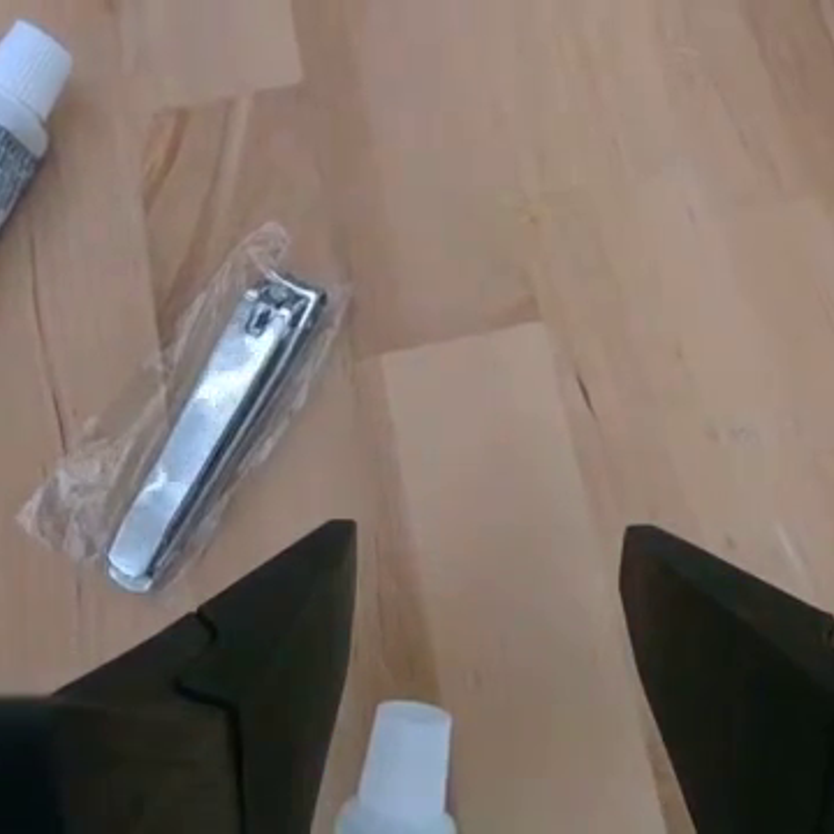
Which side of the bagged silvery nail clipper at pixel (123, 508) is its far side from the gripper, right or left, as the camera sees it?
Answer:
left
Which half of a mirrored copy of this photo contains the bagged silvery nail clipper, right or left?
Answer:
right
